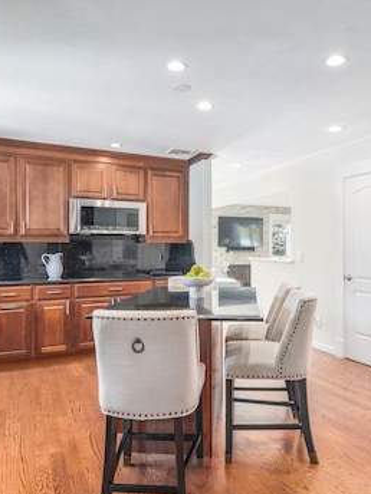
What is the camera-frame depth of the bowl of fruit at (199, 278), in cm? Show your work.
Edge pixels: (187, 288), (207, 269)
Actual span parallel to the image plane ≈ 17.8 cm
Span in pixels = √((207 − 187)² + (288 − 269)²) = 28 px
Focal length ≈ 420 px
Distance from the camera = focal length × actual span ÷ span in pixels = 420 × 17.8 ÷ 28 = 267.0 cm
